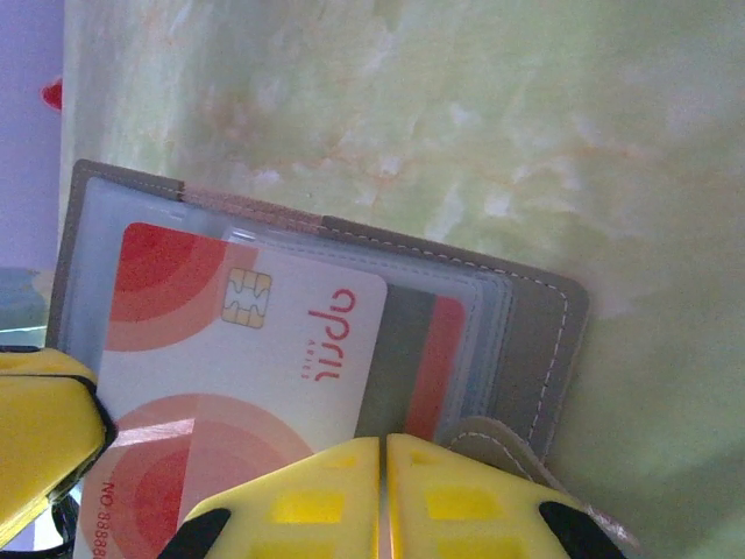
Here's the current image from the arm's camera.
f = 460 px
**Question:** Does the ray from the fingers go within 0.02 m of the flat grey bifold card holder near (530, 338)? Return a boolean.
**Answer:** false

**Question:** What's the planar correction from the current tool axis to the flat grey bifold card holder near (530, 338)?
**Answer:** right: 0.028 m, up: 0.025 m

